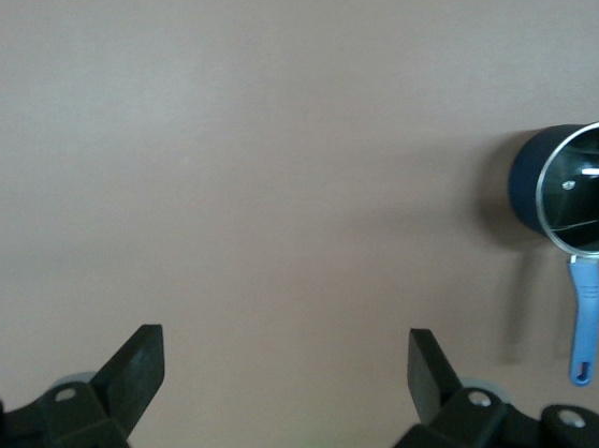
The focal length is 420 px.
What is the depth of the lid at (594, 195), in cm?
52.7
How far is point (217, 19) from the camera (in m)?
0.530
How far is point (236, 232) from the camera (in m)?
0.577
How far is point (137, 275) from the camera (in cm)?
58.2
